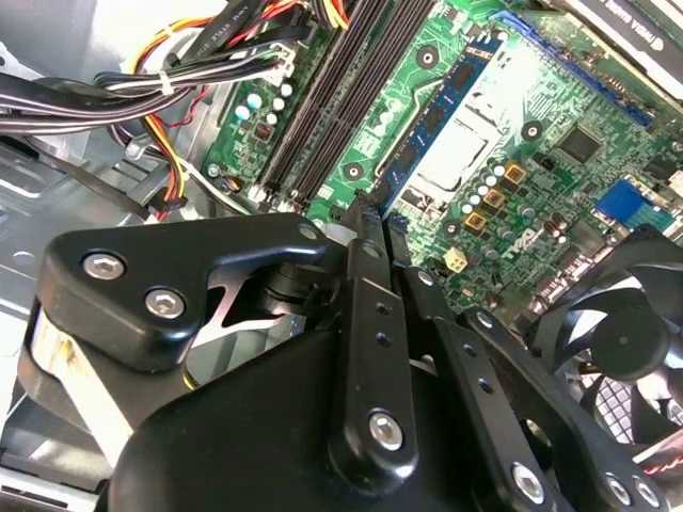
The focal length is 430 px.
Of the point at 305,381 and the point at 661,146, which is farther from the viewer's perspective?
the point at 661,146

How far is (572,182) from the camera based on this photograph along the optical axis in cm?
25.8

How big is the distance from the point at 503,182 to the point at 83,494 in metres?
0.268

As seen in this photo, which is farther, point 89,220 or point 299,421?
point 89,220

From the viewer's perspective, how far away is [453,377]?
0.276 feet

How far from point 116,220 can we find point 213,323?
11.8 cm

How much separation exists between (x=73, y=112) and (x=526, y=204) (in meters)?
0.244

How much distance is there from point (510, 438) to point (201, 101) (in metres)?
0.236

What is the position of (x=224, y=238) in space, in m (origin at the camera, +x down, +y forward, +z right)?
(-0.003, 0.095, -0.026)

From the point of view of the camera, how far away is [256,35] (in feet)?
0.573

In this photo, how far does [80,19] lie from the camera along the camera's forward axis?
9.23 inches

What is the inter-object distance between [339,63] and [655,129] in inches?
7.21

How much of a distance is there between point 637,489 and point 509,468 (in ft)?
0.113

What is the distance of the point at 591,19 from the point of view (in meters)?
0.150

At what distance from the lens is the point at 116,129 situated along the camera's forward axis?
8.30 inches

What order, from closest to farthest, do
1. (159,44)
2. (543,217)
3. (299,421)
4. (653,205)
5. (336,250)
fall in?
(299,421)
(336,250)
(159,44)
(653,205)
(543,217)

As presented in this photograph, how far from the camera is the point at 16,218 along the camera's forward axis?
0.161m

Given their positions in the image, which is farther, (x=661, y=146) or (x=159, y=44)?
(x=661, y=146)

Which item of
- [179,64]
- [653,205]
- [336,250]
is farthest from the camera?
[653,205]

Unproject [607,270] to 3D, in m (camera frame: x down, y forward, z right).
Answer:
(0.009, 0.227, 0.145)

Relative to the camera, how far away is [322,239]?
115 mm

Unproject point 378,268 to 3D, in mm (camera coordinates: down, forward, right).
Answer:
(4, 115, 10)

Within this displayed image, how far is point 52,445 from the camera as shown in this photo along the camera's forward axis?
0.192 m
